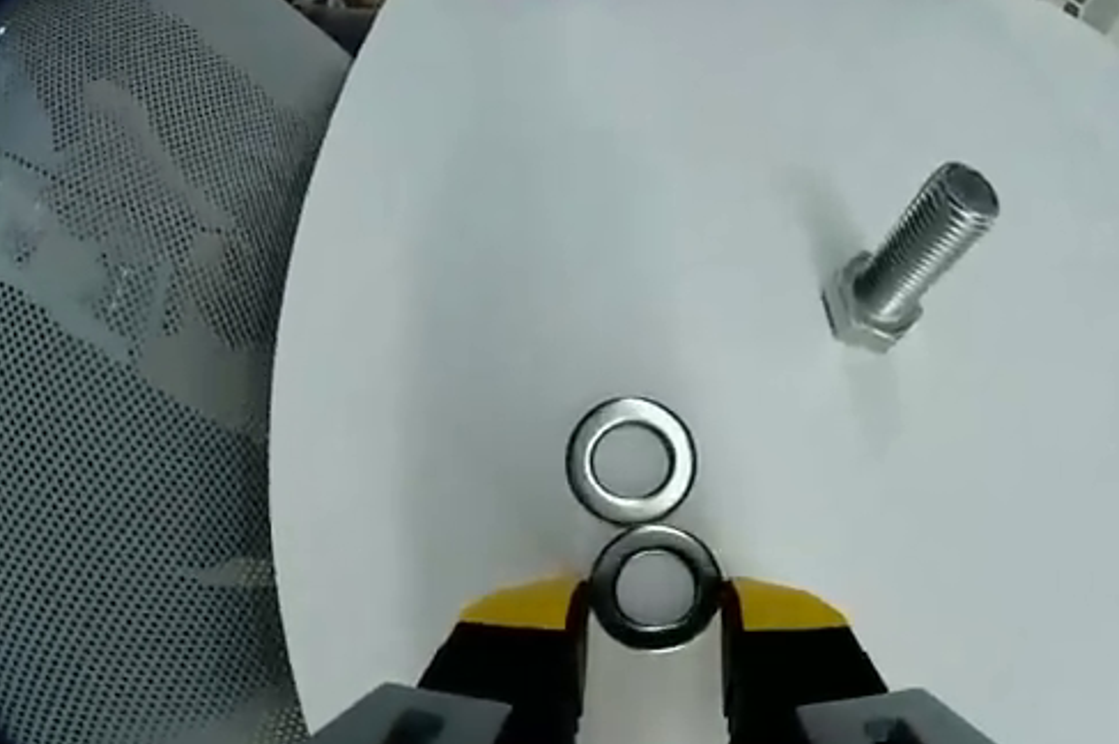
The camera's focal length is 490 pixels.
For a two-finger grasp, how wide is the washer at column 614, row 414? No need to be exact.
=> 4 cm.
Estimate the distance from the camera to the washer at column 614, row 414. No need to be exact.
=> 14 cm.
